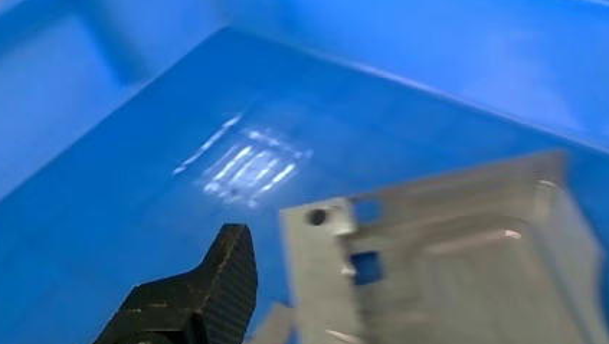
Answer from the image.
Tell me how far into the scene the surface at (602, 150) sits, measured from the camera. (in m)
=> It's 0.255 m away.
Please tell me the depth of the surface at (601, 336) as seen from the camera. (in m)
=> Estimated at 0.198 m.
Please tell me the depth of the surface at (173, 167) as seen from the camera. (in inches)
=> Depth: 11.5 in.
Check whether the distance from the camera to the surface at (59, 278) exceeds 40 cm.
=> No
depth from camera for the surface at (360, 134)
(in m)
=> 0.289 m from the camera.
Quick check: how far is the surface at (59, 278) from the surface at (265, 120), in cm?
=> About 11.0 cm.
